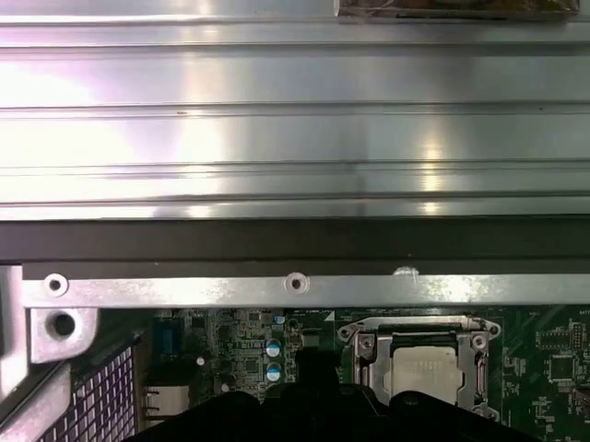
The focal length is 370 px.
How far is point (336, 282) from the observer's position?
0.08 metres

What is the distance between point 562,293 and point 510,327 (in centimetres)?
18.2

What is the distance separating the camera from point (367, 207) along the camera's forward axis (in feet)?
0.80

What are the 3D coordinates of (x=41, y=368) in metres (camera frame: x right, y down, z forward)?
(-0.058, 0.033, 0.082)

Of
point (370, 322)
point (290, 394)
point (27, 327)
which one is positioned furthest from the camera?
point (370, 322)

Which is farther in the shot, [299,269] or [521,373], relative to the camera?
[521,373]

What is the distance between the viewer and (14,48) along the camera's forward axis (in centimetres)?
23.0

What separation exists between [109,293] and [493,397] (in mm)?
252

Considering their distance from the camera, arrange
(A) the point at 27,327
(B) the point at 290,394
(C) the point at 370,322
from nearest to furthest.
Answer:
(A) the point at 27,327 → (B) the point at 290,394 → (C) the point at 370,322

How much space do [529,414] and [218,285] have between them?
258 millimetres

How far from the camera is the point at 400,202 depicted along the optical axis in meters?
0.25

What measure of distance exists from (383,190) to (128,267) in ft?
0.64

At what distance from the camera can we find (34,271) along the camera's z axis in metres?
0.08

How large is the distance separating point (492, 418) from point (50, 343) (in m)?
0.26

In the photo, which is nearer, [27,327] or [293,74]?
[27,327]

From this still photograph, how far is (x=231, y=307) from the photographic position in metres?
0.08

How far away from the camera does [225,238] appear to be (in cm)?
7.8

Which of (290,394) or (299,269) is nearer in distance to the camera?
(299,269)

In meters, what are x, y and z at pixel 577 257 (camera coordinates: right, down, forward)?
(0.062, 0.007, 0.080)

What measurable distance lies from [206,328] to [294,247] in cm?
17.4

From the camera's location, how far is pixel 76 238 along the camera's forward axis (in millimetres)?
79

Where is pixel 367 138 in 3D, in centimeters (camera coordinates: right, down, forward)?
(4.9, -5.8, 24.5)

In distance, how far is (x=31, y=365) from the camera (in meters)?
0.08
